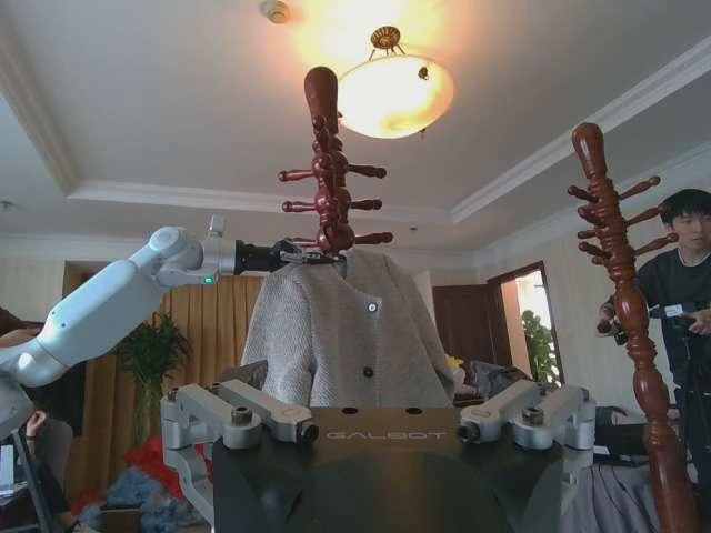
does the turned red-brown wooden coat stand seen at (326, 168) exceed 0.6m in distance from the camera Yes.
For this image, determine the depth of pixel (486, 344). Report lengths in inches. I'd say 204.5in.
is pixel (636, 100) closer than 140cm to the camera No.
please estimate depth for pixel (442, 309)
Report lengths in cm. Roughly 516.8cm from the viewpoint.
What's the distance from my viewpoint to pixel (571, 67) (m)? Estimated at 2.427m.
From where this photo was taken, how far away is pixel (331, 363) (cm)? 73.9cm or so.
